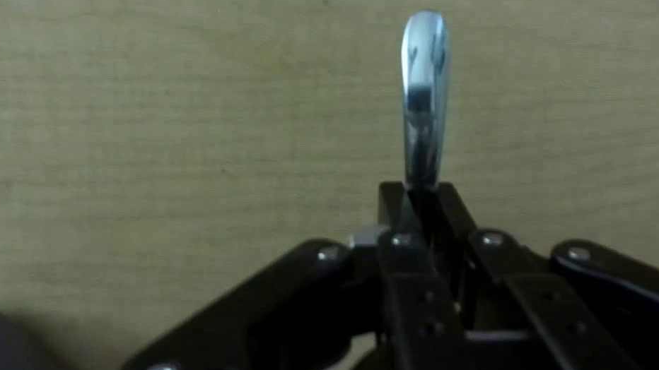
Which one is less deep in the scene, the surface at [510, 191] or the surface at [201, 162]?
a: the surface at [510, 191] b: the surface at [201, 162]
b

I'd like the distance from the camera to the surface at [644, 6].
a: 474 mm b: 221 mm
b

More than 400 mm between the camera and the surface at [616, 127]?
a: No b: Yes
a

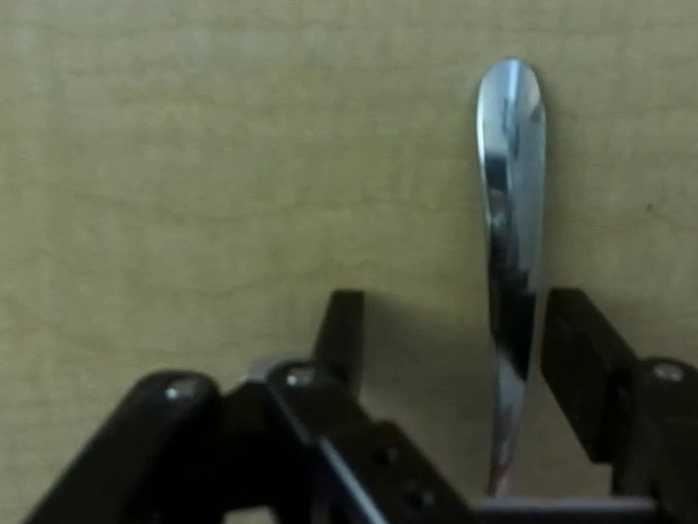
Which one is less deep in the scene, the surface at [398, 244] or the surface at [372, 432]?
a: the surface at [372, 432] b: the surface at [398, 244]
a

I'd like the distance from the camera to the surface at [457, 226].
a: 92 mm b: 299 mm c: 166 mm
c

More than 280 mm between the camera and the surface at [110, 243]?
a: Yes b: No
b

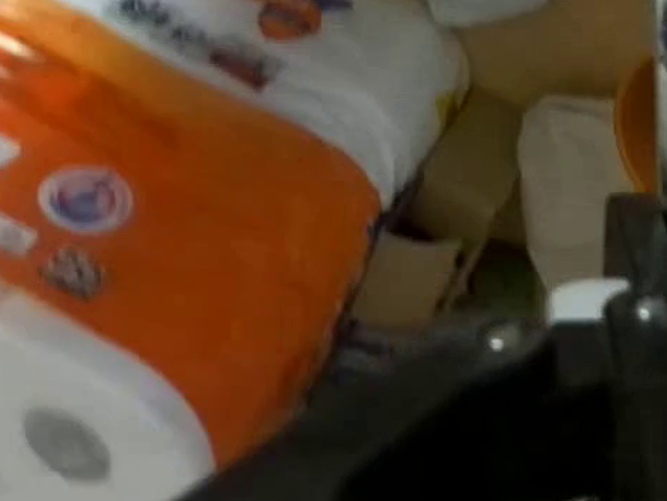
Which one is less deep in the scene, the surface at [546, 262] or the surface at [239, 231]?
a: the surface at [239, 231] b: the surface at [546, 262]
a

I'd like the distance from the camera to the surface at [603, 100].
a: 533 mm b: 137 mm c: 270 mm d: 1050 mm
a

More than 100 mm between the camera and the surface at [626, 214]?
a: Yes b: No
a

